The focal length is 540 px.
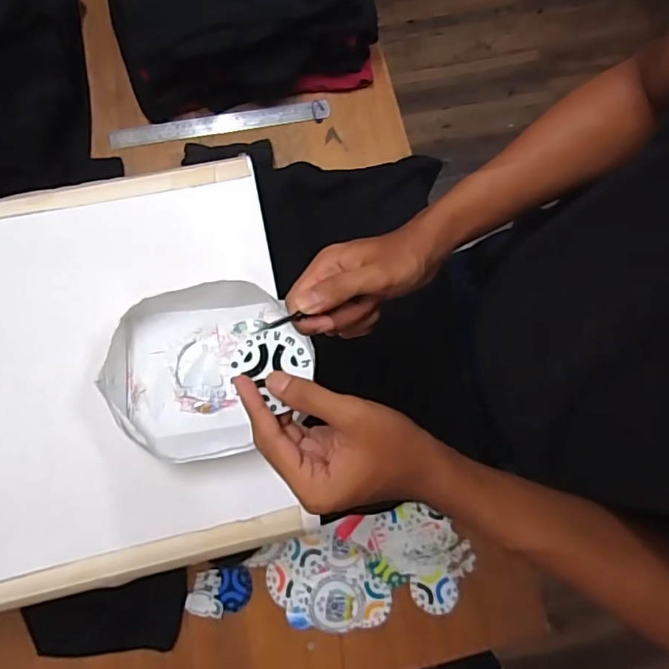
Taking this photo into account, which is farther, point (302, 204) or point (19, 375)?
point (302, 204)

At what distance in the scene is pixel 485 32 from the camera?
1653 millimetres

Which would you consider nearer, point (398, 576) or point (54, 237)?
point (54, 237)

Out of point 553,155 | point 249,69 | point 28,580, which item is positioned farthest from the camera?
point 249,69

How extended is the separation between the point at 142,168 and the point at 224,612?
58.5cm

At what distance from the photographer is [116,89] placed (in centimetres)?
75.4

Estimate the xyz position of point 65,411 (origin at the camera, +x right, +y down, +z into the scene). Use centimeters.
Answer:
(-26.9, 6.9, 55.2)

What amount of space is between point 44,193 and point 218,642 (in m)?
0.552

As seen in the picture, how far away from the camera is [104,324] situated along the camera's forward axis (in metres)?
0.552

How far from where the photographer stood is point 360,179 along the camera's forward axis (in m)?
0.738

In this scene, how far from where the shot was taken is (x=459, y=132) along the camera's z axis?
1.599m

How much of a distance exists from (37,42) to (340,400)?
0.626 metres

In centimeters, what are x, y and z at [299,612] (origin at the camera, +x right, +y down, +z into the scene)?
(-4.2, 31.2, 69.5)

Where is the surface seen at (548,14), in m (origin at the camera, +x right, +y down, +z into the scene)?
(0.726, -1.093, 1.661)

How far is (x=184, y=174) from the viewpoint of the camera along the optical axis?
581mm

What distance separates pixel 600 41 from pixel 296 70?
1.477 m

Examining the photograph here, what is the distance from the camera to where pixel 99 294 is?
0.556 m

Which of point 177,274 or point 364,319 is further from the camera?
point 177,274

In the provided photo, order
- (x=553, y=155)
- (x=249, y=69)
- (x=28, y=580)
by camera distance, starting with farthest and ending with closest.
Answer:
(x=249, y=69), (x=28, y=580), (x=553, y=155)

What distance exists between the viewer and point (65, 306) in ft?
1.817

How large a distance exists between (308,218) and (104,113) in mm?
360

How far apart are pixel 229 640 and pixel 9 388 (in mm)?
384

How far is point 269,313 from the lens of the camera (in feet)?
1.835
